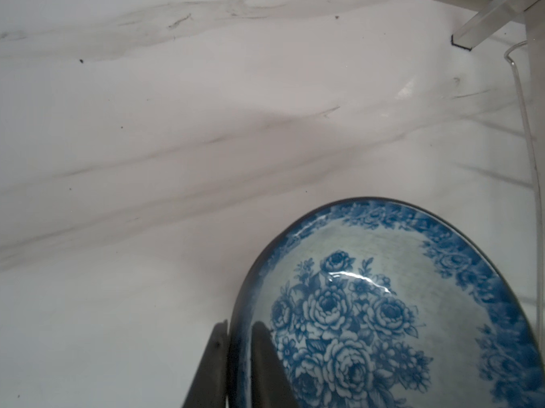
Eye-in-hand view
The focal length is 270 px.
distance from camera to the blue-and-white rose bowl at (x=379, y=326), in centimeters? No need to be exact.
That's 15 cm.
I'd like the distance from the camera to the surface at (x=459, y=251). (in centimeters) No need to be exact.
12 cm, roughly.
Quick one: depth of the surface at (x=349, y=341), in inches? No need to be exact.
It's 6 in away.
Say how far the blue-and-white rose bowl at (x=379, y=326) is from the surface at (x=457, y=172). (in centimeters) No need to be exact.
Straight line: 14 cm.
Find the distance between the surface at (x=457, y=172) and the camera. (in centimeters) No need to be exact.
22 cm, roughly.
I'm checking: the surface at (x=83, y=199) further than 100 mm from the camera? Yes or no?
yes
